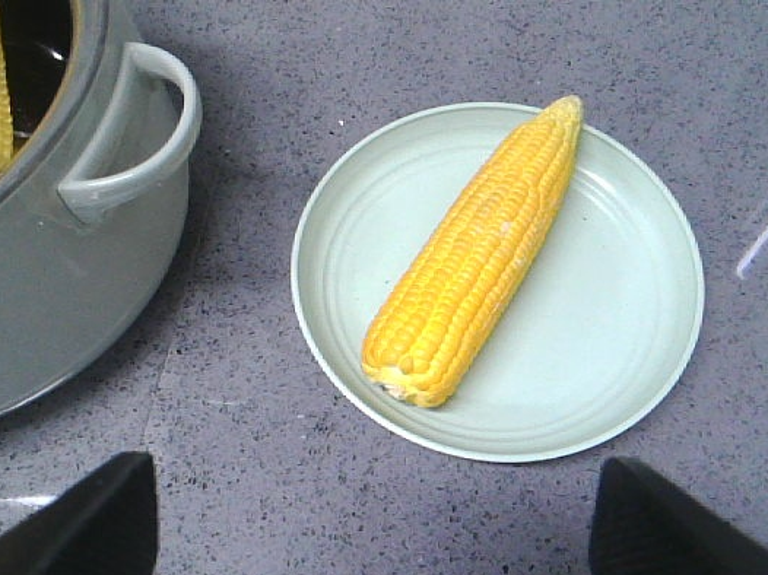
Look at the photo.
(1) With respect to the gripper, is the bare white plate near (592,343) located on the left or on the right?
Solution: Right.
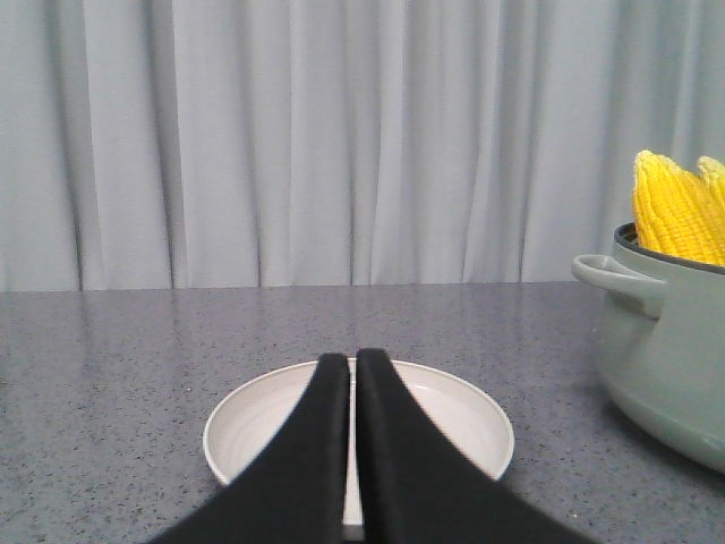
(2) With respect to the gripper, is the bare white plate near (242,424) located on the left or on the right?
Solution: Left.
